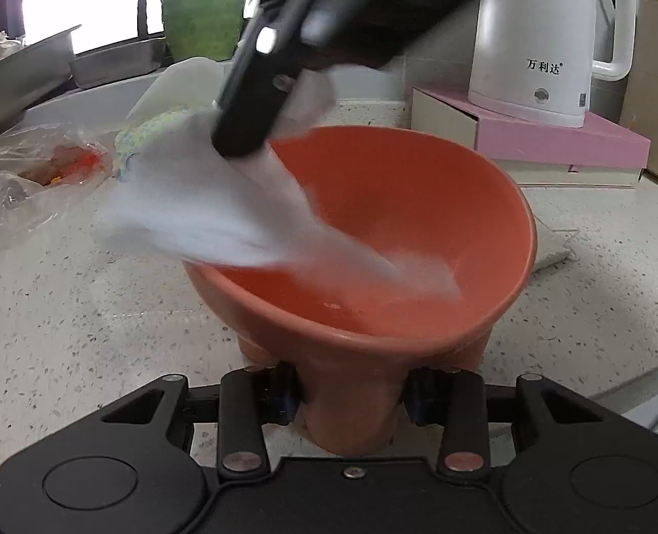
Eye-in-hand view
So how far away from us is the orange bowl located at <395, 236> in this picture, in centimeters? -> 19.5 centimeters.
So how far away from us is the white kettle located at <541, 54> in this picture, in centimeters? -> 27.1 centimeters.
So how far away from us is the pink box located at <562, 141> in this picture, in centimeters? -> 30.4 centimeters.
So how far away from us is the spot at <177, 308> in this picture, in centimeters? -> 20.0 centimeters.
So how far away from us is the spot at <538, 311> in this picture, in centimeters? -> 19.1 centimeters.
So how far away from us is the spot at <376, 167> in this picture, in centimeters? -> 18.9 centimeters.
